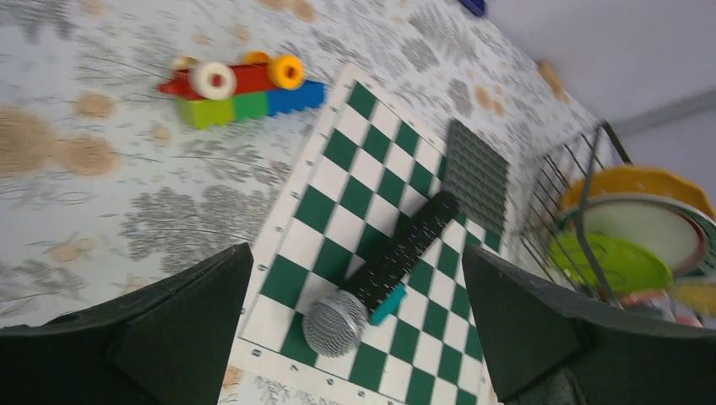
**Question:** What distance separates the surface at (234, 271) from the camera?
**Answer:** roughly 12.9 centimetres

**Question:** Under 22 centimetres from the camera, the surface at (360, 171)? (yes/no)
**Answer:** no

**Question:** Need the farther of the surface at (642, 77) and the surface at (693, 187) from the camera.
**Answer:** the surface at (642, 77)

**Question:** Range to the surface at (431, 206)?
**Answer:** roughly 40.3 centimetres

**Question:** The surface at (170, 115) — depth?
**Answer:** roughly 28.8 centimetres

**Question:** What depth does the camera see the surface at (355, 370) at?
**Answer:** roughly 33.5 centimetres

